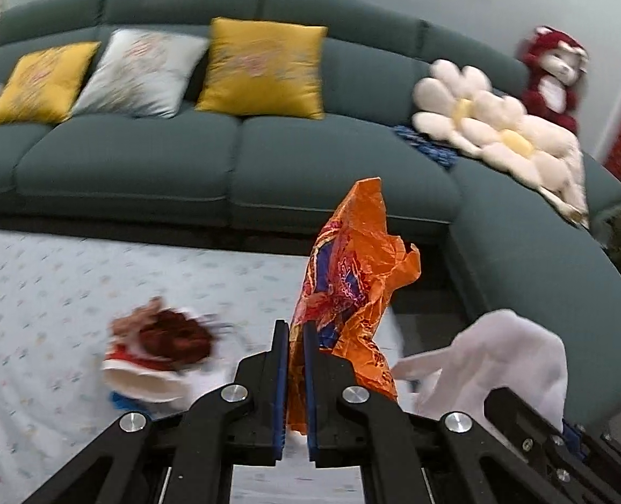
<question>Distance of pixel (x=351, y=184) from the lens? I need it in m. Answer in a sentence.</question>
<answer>Pixel (x=351, y=184) appears at a camera distance of 0.900 m.</answer>
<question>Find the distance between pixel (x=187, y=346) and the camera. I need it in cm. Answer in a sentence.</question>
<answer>From the lens, pixel (x=187, y=346) is about 33.0 cm away.</answer>
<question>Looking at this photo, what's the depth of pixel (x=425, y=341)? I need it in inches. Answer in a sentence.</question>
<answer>From the viewpoint of this photo, pixel (x=425, y=341) is 40.4 in away.</answer>
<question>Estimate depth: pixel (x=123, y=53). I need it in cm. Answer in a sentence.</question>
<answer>The depth of pixel (x=123, y=53) is 89.8 cm.</answer>
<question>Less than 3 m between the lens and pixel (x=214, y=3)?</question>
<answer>yes</answer>
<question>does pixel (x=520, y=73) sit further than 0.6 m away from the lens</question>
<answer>yes</answer>
